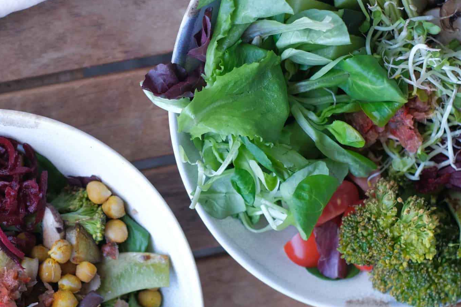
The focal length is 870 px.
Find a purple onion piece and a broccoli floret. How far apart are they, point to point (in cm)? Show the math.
Purple onion piece: pixel (329, 251), depth ≈ 45.3 cm
Broccoli floret: pixel (389, 228), depth ≈ 42.9 cm
Gap across the image ≈ 3.0 cm
Depth gap = 45.3 − 42.9 = 2.4 cm
Distance = √(gap across the image² + depth gap²) = √(3.0² + 2.4²) = 3.8 cm
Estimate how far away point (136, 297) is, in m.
0.457
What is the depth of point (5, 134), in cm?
44.0
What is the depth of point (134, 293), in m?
0.457
